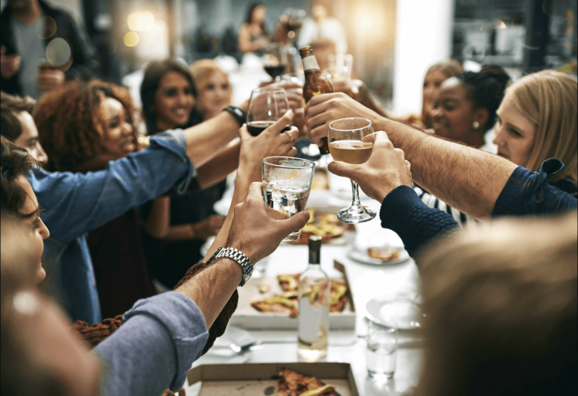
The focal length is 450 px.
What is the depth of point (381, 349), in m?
1.125
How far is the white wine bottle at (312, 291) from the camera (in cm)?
122.2
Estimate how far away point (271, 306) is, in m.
1.460
